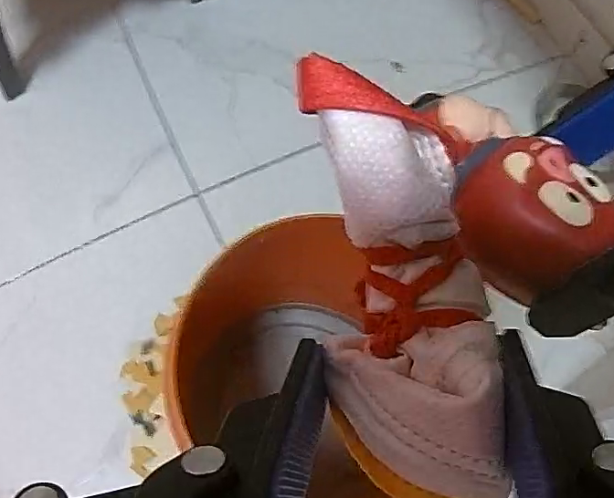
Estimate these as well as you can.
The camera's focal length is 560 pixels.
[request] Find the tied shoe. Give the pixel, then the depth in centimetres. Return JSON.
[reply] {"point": [420, 290], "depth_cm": 8.7}
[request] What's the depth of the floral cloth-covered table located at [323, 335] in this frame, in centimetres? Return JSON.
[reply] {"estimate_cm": null}
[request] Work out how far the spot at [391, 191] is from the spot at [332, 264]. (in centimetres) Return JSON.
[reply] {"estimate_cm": 35.8}
